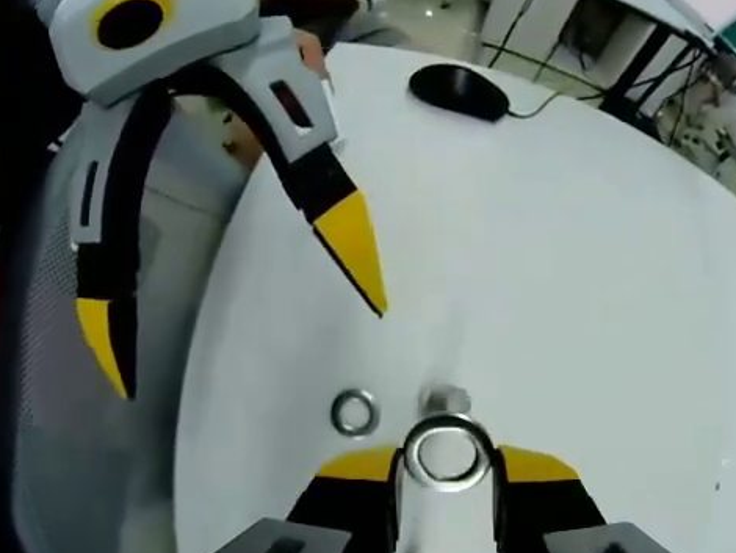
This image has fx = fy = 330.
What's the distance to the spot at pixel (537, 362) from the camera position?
23.1 cm.
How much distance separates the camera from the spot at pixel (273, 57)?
10.8 cm.
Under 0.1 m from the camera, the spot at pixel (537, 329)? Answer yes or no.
No.
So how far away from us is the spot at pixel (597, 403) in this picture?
21.5 cm.
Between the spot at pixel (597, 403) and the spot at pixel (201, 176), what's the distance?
39.5 cm.
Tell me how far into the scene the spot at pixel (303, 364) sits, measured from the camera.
23.8 cm.
